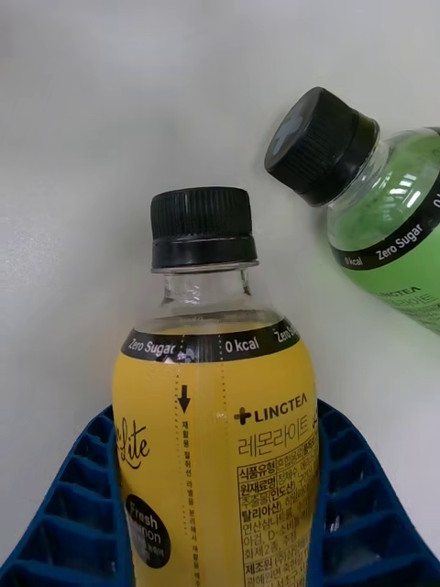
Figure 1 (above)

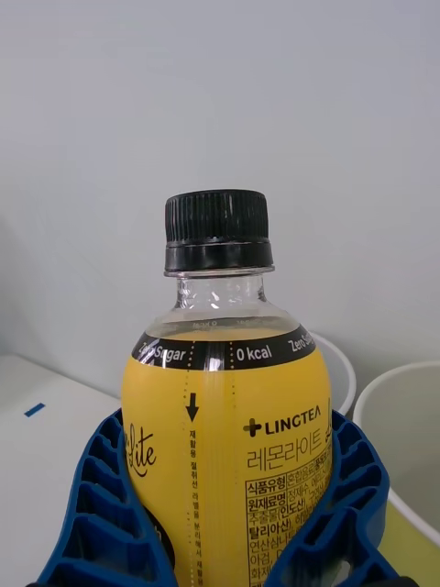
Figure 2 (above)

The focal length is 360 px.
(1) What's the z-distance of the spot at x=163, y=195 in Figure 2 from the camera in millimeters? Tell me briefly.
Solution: About 443 mm.
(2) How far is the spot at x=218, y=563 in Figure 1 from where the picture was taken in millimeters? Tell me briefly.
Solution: Roughly 99 mm.
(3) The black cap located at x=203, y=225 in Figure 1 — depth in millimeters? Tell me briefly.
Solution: Roughly 109 mm.
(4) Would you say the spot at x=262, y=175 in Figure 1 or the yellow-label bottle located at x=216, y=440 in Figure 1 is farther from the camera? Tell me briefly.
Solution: Farther: the spot at x=262, y=175 in Figure 1
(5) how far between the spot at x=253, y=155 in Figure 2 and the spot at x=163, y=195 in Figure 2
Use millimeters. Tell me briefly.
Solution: Around 128 mm.
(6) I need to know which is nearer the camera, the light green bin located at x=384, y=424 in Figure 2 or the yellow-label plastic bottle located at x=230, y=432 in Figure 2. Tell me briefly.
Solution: The yellow-label plastic bottle, by the look of it.
